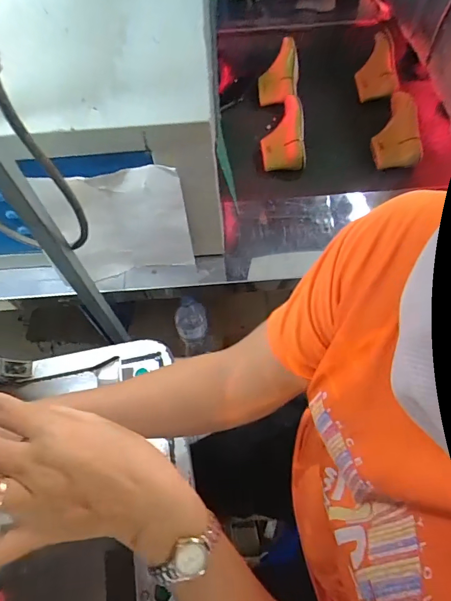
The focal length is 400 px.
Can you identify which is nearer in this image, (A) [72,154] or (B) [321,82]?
(A) [72,154]

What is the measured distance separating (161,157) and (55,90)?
178 mm

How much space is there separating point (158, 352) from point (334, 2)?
1511 mm

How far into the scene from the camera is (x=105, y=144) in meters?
0.624

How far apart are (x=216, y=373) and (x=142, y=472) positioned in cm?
17.6

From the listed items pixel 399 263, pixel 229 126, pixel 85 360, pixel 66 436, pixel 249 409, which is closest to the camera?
pixel 66 436

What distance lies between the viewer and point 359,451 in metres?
0.328

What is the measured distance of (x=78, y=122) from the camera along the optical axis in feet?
1.935

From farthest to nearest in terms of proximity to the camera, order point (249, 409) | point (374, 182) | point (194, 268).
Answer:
point (374, 182) → point (194, 268) → point (249, 409)

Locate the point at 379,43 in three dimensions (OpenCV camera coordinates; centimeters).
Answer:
(44.4, -74.0, 114.0)

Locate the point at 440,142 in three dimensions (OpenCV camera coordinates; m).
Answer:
(0.596, -0.438, 1.099)

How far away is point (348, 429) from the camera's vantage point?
1.113 ft

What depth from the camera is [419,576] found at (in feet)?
0.898

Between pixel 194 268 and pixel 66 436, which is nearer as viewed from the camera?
pixel 66 436

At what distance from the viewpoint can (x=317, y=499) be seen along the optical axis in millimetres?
485

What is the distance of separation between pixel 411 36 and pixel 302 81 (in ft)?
0.999

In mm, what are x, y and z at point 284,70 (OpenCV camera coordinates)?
(171, -663, 1141)

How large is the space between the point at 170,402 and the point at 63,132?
1.455 ft

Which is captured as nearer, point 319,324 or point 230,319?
point 319,324

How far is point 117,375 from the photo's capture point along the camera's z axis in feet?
2.158

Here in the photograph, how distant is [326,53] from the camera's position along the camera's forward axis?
1199 millimetres

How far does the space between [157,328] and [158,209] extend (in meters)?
0.552

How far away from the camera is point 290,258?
5.079 ft
